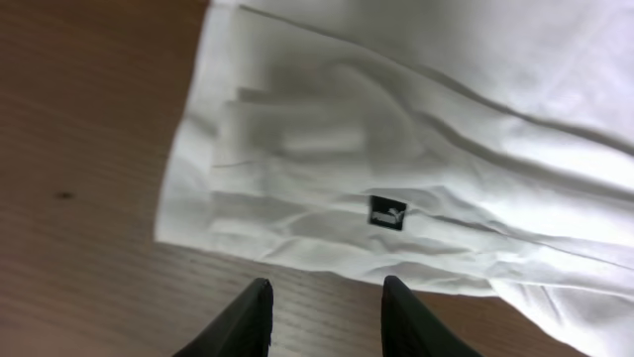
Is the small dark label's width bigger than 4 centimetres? no
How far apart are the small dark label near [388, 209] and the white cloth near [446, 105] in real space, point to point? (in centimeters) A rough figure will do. 6 centimetres
